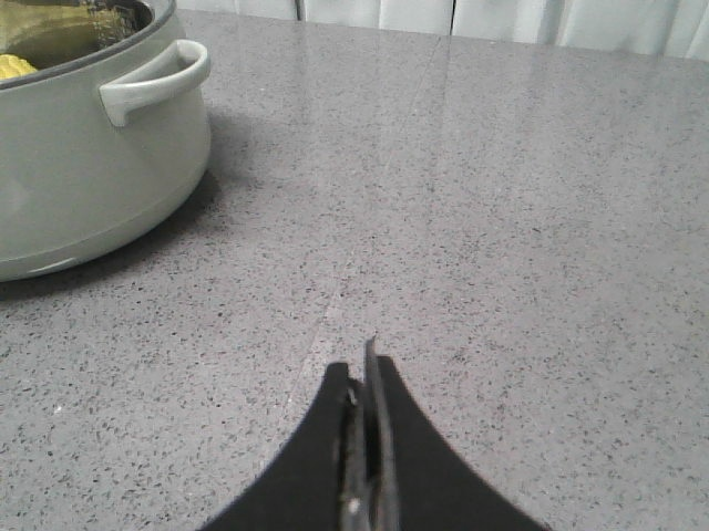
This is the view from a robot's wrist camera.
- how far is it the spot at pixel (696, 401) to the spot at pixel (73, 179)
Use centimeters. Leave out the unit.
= 35.7
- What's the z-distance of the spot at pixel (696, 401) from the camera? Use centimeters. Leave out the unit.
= 28.9
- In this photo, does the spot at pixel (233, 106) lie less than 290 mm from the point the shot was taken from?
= No
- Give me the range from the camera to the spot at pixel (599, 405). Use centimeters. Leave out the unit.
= 28.7
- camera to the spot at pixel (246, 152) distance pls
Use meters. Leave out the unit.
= 0.473
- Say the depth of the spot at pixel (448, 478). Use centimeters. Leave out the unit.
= 7.2
